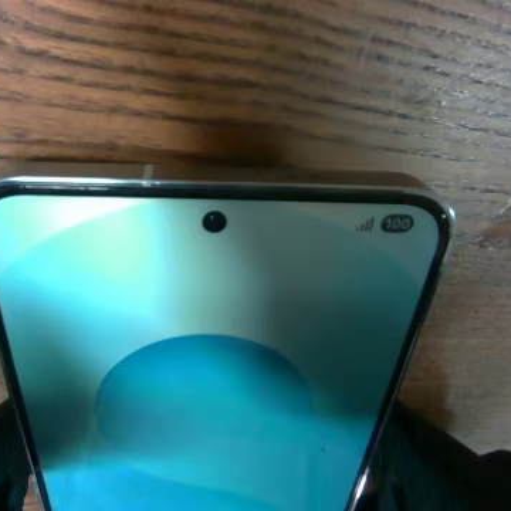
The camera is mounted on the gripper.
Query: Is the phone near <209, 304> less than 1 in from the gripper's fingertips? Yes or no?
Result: No
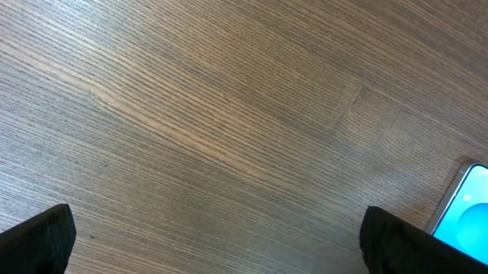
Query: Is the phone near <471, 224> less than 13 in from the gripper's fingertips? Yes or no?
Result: Yes
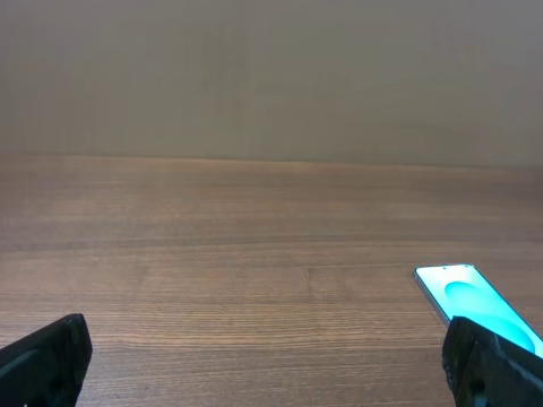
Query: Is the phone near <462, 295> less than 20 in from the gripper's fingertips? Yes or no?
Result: Yes
